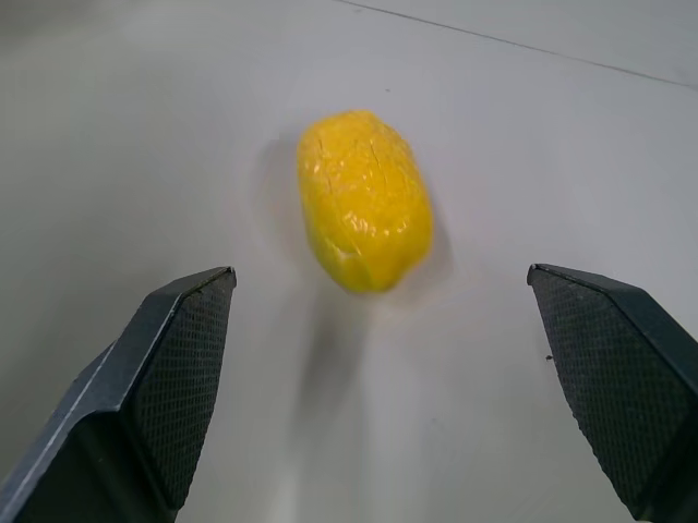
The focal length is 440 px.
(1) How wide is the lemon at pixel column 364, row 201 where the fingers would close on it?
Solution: 45 mm
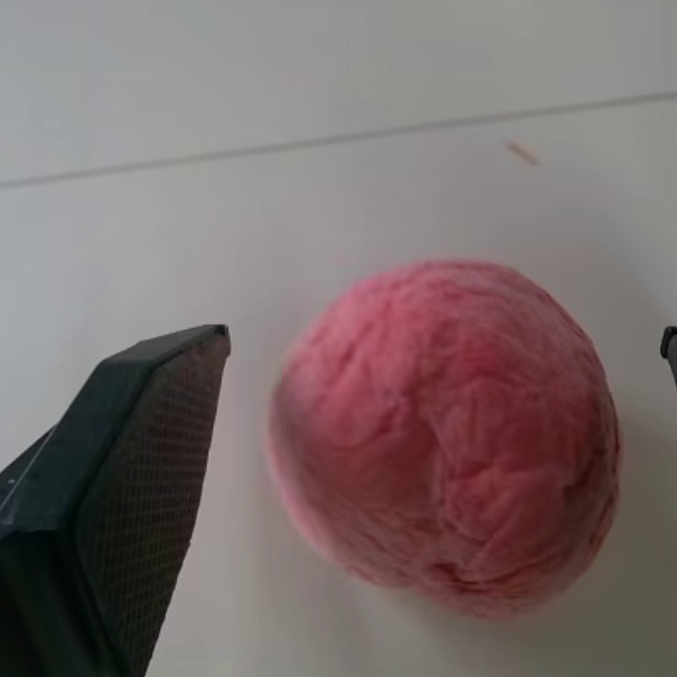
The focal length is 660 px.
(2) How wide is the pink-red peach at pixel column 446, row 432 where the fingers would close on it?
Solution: 52 mm
